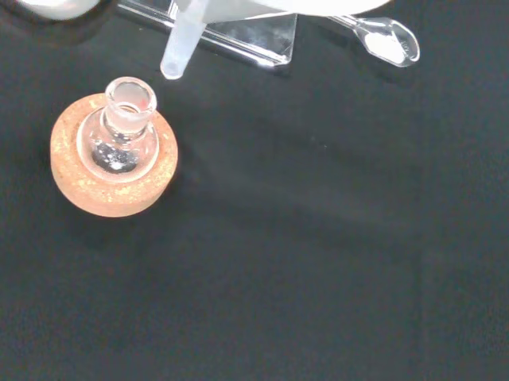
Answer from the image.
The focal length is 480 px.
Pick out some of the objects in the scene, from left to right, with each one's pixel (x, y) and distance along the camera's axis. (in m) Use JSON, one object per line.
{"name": "clear glass flask", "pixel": [118, 141], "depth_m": 0.292}
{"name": "clear plastic tray", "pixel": [268, 42], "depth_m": 0.425}
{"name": "clear plastic spoon", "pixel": [386, 39], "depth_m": 0.470}

